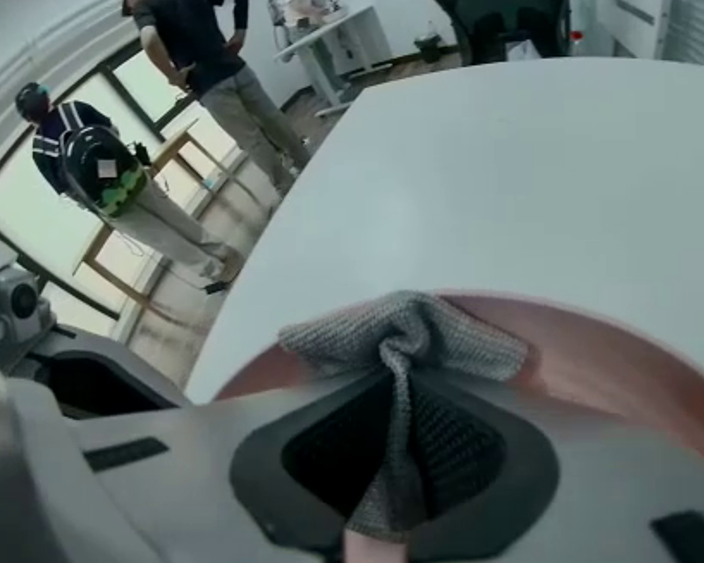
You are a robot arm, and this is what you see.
depth from camera for the limp grey cloth at (408,343)
Roughly is fine. -> roughly 0.11 metres
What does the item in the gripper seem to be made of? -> It seems to be made of soft, textured woven or knitted fabric.
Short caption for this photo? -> Robot gripper pinching a grey cloth
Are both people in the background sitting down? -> No, they're both standing.
From the camera's point of view, is point (477,307) or point (238,97) farther away? -> point (238,97)
What distance separates the limp grey cloth at (408,343) from point (419,4)? Roughly is fine. -> roughly 2.94 metres
